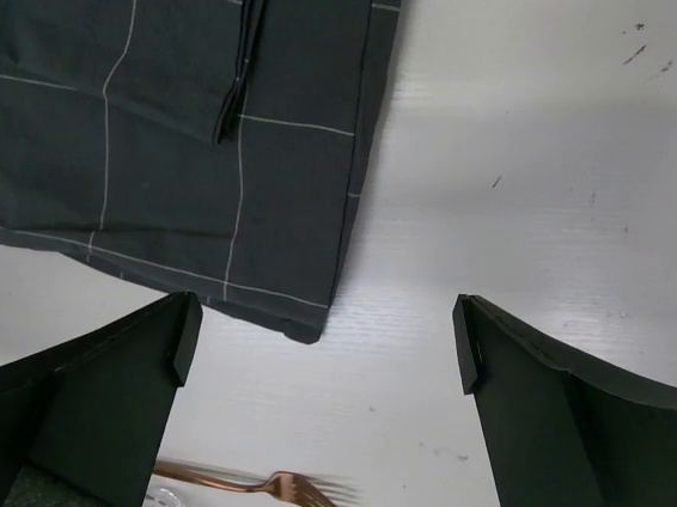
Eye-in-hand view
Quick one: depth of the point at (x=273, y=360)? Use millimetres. 302
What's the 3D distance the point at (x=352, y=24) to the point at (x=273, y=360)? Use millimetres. 201
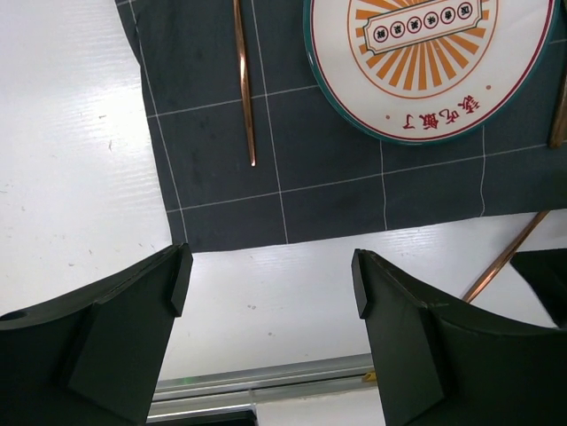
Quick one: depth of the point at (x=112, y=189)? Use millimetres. 327
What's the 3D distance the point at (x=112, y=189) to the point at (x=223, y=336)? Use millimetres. 195
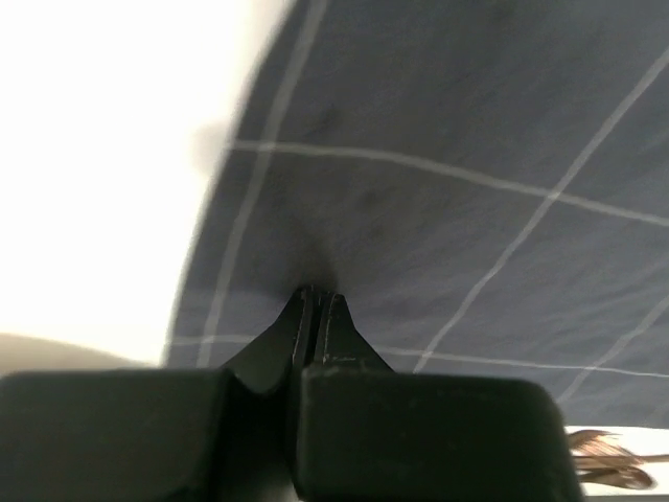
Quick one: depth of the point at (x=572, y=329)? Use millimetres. 186
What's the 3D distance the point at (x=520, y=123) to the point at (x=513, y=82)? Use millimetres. 13
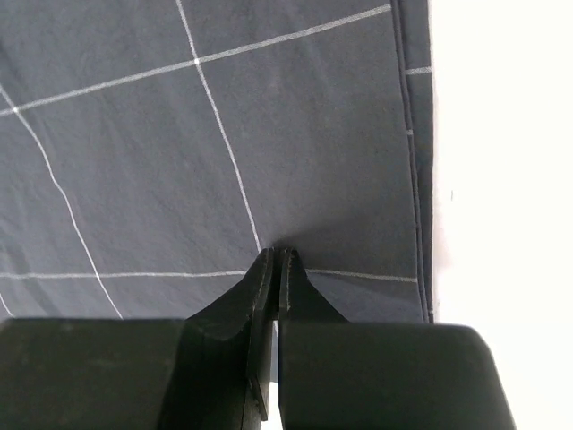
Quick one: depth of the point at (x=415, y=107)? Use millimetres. 107
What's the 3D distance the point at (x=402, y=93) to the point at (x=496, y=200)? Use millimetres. 47
